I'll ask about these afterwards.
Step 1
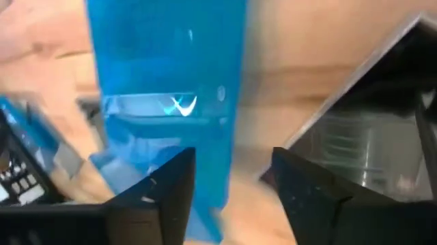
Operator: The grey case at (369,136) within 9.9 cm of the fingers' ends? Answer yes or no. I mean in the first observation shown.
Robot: yes
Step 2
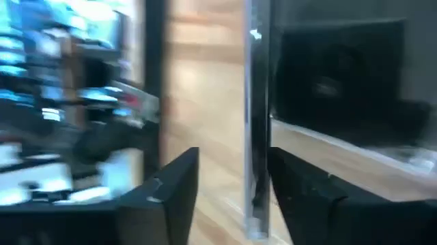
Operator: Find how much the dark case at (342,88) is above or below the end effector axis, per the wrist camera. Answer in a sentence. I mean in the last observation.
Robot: In the gripper's frame, the dark case at (342,88) sits relative to its pointing line, up or down, at 1.6 cm up.
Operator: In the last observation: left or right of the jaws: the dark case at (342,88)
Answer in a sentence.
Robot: Measured against the claw, the dark case at (342,88) lies right.
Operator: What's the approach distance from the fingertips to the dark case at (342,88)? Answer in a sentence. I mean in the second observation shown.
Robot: For the fingertips to be even with the dark case at (342,88), the arm must advance 9.7 cm.
